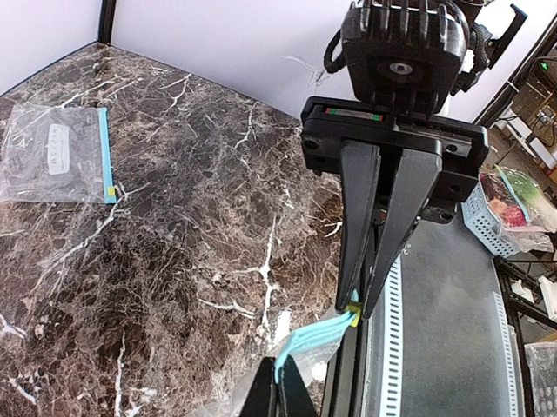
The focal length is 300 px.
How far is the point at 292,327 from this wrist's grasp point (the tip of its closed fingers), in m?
0.281

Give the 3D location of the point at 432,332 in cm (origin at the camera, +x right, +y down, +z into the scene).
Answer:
(27.5, 20.8, 42.7)

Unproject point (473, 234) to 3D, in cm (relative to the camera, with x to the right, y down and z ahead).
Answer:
(55.1, 6.6, 68.5)

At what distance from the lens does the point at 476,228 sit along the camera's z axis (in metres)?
0.648

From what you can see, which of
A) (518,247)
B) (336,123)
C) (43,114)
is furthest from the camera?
(518,247)

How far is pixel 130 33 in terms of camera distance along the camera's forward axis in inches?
25.96

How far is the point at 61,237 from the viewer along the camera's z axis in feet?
1.001

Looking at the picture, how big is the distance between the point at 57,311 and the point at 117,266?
9.2 cm

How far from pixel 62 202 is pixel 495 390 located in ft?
2.635

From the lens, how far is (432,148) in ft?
0.398

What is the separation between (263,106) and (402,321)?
52.7 cm

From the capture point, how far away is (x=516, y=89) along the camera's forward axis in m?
0.505

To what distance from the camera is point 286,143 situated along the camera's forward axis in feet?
1.948

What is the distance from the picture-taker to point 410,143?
0.126m

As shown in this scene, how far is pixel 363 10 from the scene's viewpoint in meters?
0.065

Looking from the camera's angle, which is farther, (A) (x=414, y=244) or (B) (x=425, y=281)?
(A) (x=414, y=244)

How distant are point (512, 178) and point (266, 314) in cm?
76.6

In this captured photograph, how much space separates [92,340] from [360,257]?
0.284 metres

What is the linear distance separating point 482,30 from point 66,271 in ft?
1.666

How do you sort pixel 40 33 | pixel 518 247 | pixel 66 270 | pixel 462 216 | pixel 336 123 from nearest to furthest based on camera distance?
pixel 336 123
pixel 66 270
pixel 40 33
pixel 518 247
pixel 462 216

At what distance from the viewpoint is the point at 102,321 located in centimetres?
27.2

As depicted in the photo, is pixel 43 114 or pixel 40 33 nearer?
pixel 43 114

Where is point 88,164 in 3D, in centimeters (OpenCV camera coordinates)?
(-26.7, -6.6, 37.8)

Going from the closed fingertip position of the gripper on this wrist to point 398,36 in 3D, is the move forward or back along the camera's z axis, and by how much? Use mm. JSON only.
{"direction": "back", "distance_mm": 29}

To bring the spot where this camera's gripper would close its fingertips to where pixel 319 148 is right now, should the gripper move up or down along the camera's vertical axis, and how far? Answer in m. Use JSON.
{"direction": "up", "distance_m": 0.086}

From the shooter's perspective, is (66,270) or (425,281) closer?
(66,270)

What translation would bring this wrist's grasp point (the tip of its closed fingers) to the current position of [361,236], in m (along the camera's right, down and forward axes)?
(0.038, -0.042, 0.036)
